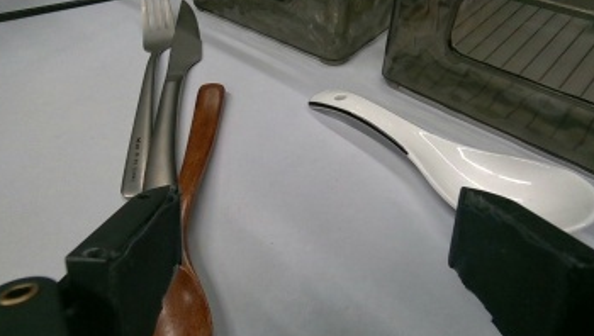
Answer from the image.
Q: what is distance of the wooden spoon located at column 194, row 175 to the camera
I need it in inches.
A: 6.6 in
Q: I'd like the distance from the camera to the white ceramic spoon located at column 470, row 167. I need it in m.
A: 0.157 m
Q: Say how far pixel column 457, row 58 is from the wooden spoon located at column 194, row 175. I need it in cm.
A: 13.3 cm
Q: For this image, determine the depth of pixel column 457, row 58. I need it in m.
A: 0.174 m
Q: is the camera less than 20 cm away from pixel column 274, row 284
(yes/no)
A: yes
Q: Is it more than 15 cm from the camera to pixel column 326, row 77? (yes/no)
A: yes
